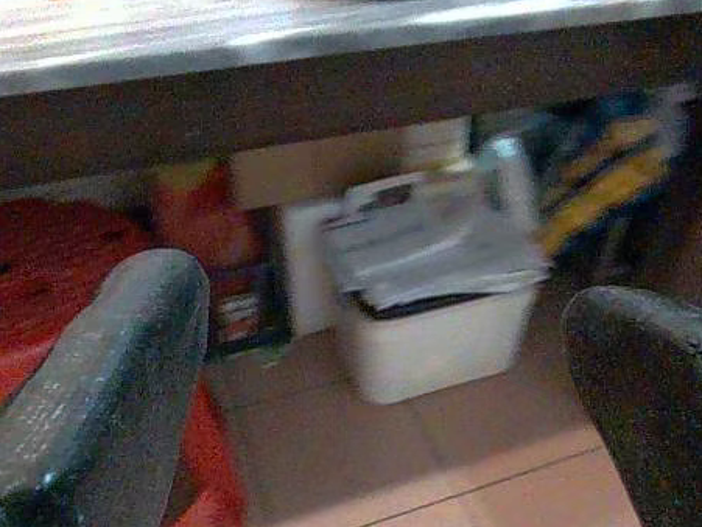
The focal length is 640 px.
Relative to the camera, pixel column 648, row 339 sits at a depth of 82 millimetres.
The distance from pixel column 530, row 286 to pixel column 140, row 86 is 730 millimetres.
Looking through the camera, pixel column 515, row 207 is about 1134 millimetres away.
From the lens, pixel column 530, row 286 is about 994 millimetres away.
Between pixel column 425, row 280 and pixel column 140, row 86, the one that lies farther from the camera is pixel column 425, row 280.
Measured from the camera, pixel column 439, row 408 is 1072 millimetres away.
